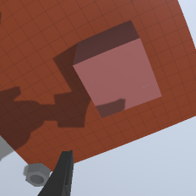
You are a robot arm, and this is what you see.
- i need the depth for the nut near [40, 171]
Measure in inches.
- roughly 12.8in
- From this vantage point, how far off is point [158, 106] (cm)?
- roughly 28.7cm
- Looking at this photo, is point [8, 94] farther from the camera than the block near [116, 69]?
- yep
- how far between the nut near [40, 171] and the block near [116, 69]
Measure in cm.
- roughly 19.8cm
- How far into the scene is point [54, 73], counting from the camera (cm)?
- roughly 26.5cm
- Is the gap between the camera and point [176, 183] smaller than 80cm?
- yep
